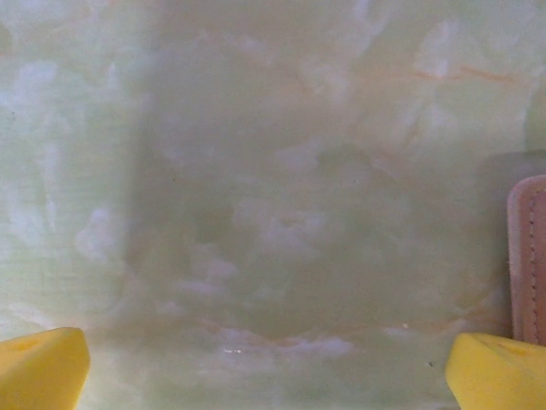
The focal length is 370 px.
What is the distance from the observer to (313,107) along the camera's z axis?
0.280ft

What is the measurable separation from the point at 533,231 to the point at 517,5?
0.162 feet

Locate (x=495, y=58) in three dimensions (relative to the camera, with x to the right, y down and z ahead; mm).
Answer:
(48, -32, 81)

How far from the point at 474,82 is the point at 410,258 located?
42mm

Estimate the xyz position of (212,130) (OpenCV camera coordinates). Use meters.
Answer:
(-0.014, -0.018, 0.088)

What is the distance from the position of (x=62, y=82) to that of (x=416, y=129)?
0.279 ft

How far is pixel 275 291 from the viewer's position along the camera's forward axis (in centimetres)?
9.3

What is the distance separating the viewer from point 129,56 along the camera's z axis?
0.087 meters

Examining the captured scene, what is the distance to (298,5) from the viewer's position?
0.270 ft

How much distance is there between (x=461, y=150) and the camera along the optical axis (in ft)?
0.277

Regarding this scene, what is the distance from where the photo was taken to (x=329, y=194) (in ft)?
0.290

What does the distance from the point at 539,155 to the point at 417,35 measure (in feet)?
0.126

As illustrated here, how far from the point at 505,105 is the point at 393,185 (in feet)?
0.096

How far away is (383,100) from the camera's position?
8.4 cm

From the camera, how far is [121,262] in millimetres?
95

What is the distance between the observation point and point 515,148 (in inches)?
3.28

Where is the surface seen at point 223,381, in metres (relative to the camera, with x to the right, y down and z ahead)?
(-0.013, 0.048, 0.099)

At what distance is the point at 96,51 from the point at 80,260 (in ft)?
0.174
